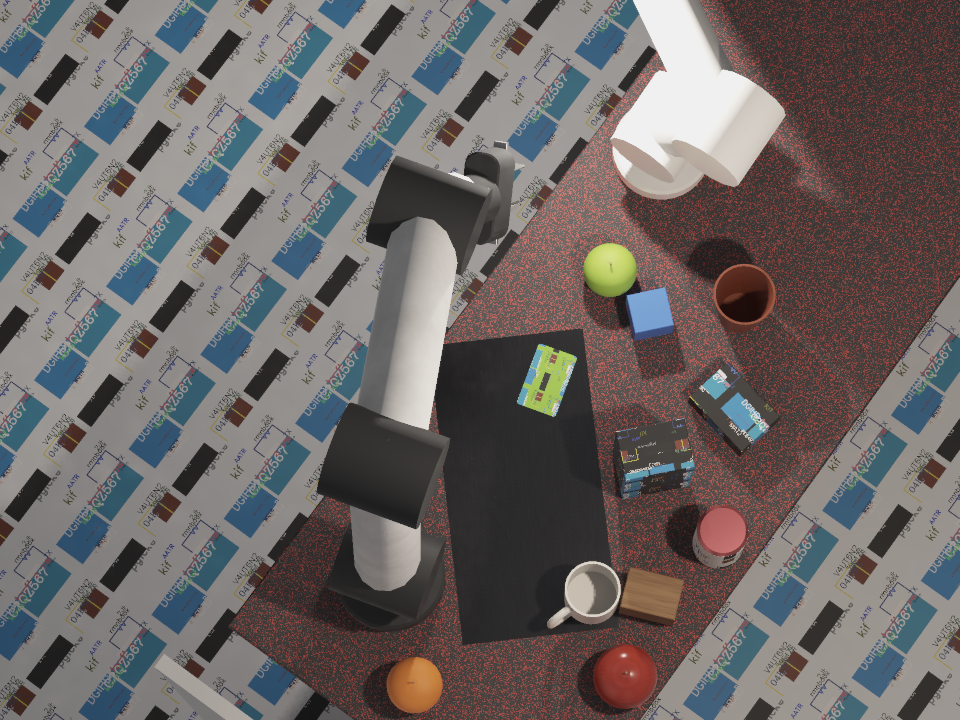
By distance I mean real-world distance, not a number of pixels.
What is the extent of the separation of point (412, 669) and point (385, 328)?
25.54 inches

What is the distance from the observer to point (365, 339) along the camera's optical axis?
5334mm

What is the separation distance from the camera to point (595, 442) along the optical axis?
15.353 ft

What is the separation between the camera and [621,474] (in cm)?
457.6

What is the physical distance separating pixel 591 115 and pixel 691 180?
0.708 metres

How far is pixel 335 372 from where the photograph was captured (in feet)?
17.469

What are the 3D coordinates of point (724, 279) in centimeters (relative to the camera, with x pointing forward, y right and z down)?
(462.8, 31.7, -10.4)

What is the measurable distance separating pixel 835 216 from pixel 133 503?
120.1 centimetres

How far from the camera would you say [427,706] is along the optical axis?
456.9cm

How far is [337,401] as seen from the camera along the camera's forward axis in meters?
5.316

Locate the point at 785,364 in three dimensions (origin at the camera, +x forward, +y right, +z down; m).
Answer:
(4.698, 0.402, 0.006)

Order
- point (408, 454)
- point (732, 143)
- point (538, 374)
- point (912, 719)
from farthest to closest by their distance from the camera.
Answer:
point (912, 719) → point (538, 374) → point (732, 143) → point (408, 454)

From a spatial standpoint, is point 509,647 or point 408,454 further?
point 509,647

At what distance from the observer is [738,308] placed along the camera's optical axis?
4708 millimetres

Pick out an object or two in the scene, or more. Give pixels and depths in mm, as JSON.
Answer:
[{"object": "box", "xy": [733, 409], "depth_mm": 4646}]

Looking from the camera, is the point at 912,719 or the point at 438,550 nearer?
the point at 438,550

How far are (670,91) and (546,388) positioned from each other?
0.428m

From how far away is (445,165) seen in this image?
211.97 inches
